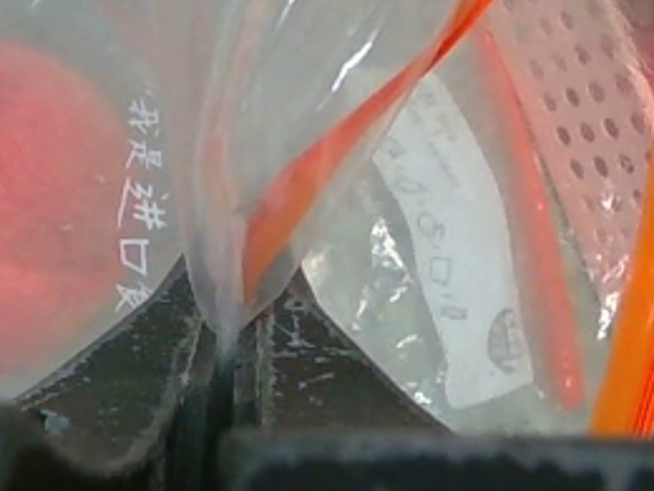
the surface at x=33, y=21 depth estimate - 33.2 centimeters
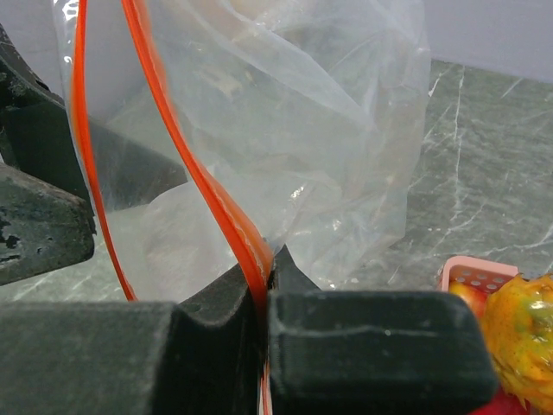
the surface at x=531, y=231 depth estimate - 42.0 centimeters
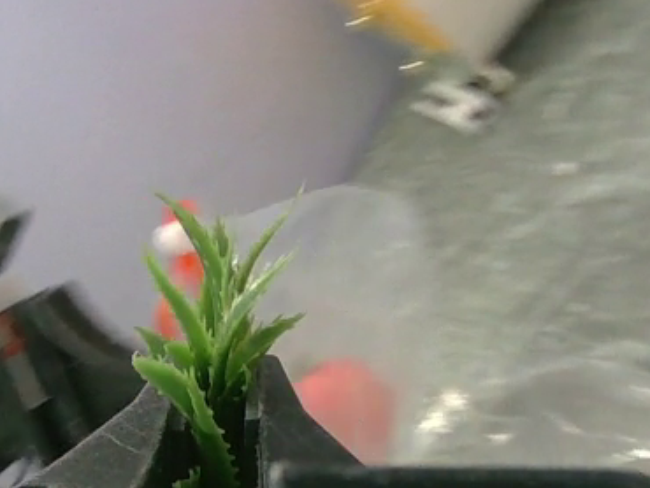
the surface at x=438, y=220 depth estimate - 68.6 centimeters
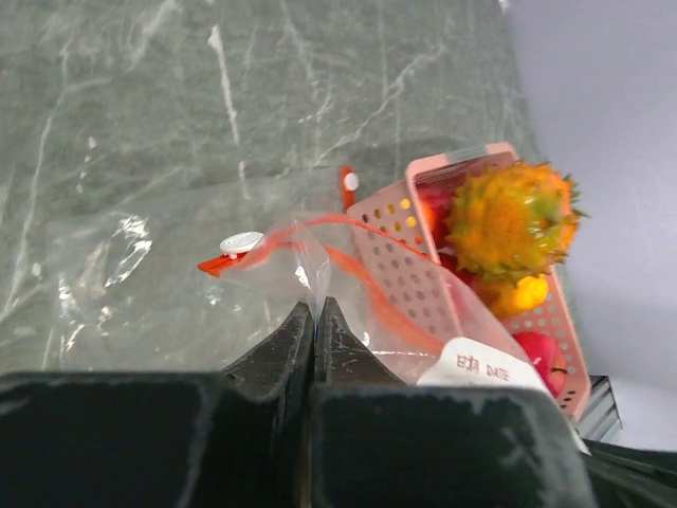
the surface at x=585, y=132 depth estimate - 71.4 centimeters
